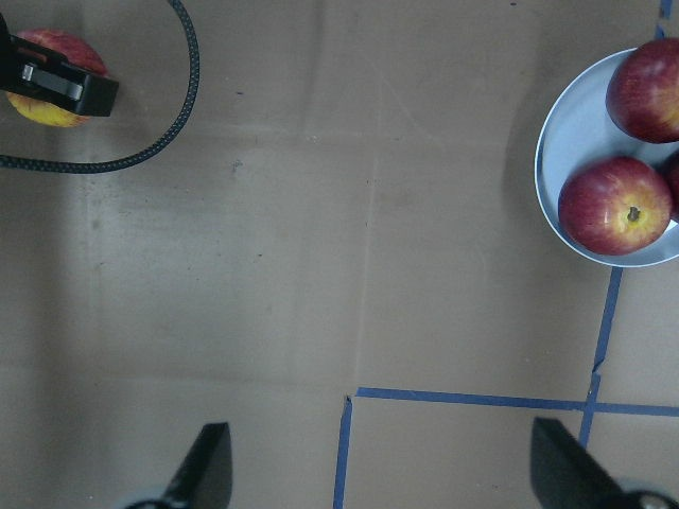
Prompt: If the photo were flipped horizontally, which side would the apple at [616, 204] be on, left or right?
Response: left

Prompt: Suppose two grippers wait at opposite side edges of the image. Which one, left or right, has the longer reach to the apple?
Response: left

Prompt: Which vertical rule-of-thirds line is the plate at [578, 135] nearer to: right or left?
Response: right

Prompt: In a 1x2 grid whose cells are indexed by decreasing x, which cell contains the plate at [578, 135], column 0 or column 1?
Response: column 0

